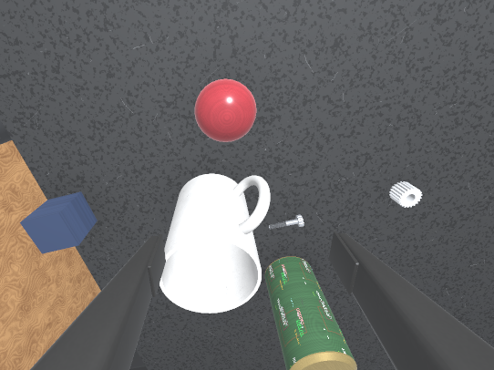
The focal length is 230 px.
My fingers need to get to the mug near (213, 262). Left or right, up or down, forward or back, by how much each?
You'd move 0.020m to the left, 0.122m down and 0.114m forward.

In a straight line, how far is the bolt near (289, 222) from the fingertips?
That's about 0.205m.

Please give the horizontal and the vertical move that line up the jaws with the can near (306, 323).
0.075m to the right and 0.168m down, roughly.

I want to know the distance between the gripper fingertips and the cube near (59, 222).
0.226m from the fingertips.

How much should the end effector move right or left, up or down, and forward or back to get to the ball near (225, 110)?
The move is 0.008m to the left, 0.041m up and 0.108m forward.

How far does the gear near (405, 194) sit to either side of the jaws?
Around 0.201m to the right.

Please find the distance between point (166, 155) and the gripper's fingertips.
I estimate 0.180m.

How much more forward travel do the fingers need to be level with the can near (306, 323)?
Around 0.081m forward.

